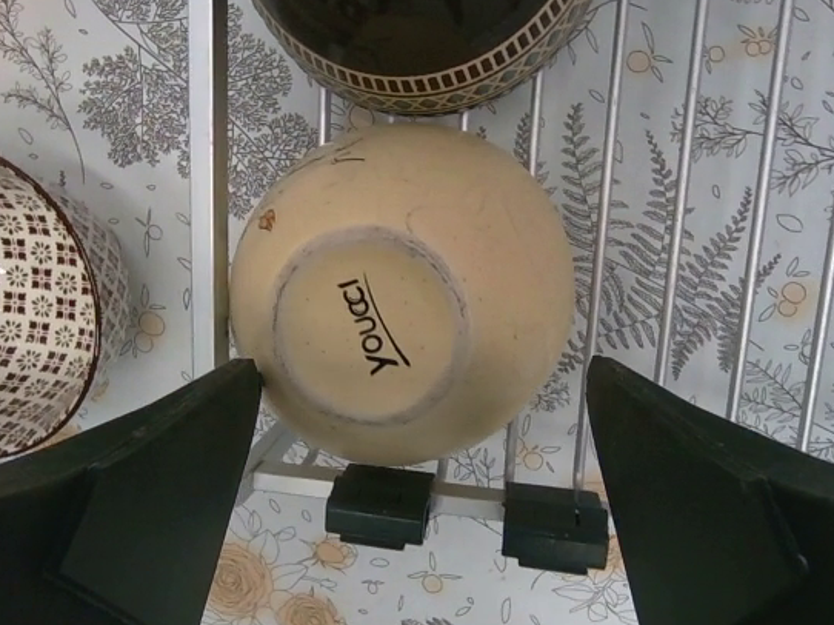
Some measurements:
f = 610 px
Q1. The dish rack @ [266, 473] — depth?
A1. It's 19.7 cm away.

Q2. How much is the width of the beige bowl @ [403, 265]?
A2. Maybe 8.8 cm.

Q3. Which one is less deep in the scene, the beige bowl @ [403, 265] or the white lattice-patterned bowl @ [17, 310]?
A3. The beige bowl is in front.

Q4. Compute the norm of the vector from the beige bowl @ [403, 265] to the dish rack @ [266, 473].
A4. Looks like 9.8 cm.

